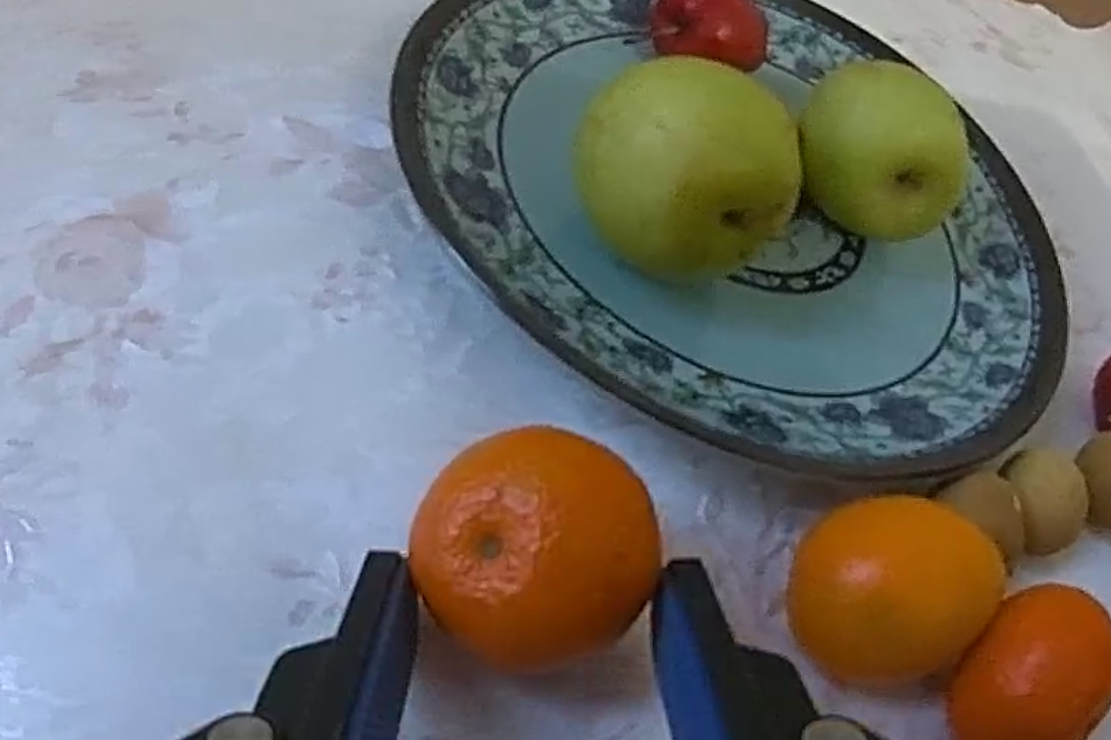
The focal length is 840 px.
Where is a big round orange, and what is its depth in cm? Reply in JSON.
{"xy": [535, 546], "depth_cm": 10.7}
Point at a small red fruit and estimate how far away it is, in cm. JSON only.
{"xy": [707, 21], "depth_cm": 20.1}
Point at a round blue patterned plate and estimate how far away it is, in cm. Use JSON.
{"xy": [851, 409], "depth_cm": 16.3}
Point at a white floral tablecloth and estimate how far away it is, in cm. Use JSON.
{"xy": [14, 319], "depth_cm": 14.1}
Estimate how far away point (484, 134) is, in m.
0.185
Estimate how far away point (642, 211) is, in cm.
14.9
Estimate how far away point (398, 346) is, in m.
0.157
